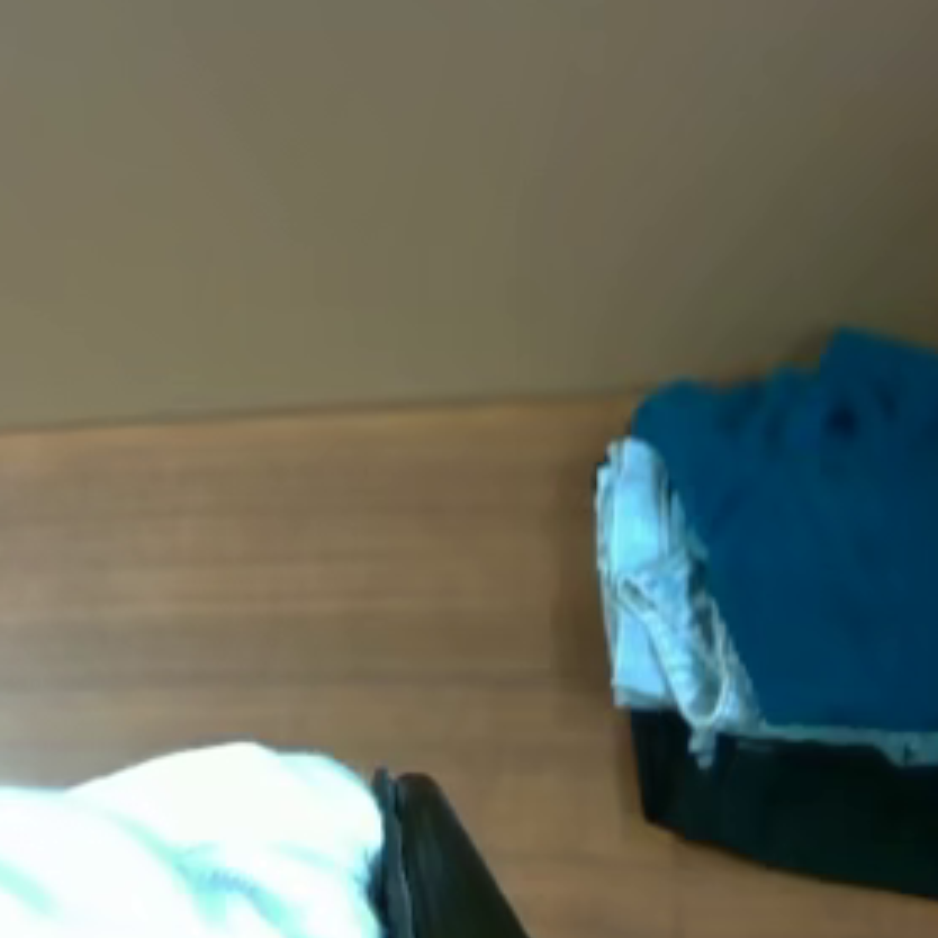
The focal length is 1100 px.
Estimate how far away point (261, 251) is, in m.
0.70
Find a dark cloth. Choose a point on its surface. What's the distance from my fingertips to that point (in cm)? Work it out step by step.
Where the fingertips would meet: pixel (374, 820), depth ≈ 9.5 cm
Dark cloth: pixel (855, 821), depth ≈ 53.7 cm
Forward = object depth - fingertip depth = 53.7 - 9.5 = 44.2 cm
Right of the fingertips ≈ 23.6 cm
Down from the fingertips ≈ 16.4 cm
Total distance = sqrt(forward^2 + right^2 + down^2) = sqrt(44.2^2 + 23.6^2 + 16.4^2) = 52.7 cm
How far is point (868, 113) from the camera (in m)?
0.59
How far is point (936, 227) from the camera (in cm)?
65.2
